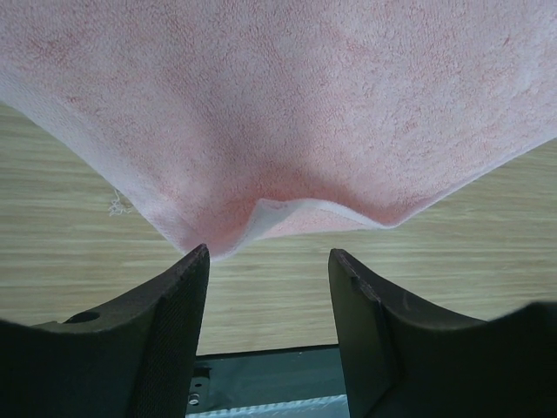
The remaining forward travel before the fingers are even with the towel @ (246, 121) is 6 centimetres.
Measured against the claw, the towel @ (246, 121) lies left.
